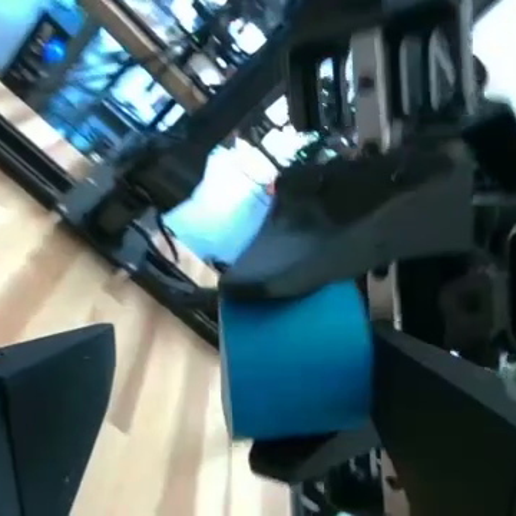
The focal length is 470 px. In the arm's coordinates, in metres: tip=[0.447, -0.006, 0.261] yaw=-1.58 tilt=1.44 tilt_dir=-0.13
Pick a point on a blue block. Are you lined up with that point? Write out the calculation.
Blue block: at (295, 343)
Going straight down, the gripper lands at: (233, 343)
Error right in the picture ≈ 0.005 m
Error up in the picture ≈ -0.008 m
Picture right, in the arm's axes = (cos(yaw), sin(yaw)) = (cos(-1.58), sin(-1.58)) = (-0.009, -1.000)
Picture up, in the arm's axes = (-sin(yaw), cos(yaw)) = (1.000, -0.009)
Move = error right * picture right + error up * picture up = 0.005 * (-0.009, -1.000) + (-0.008) * (1.000, -0.009) = (-0.008, -0.005) m
Target = tip + move = (0.447, -0.006) + (-0.008, -0.005) = (0.439, -0.011) m
Distance to move = sqrt((-0.008)^2 + (-0.005)^2) = 0.009 m
Lined up (within 0.02 m)? 0.009 < 0.02, so yes
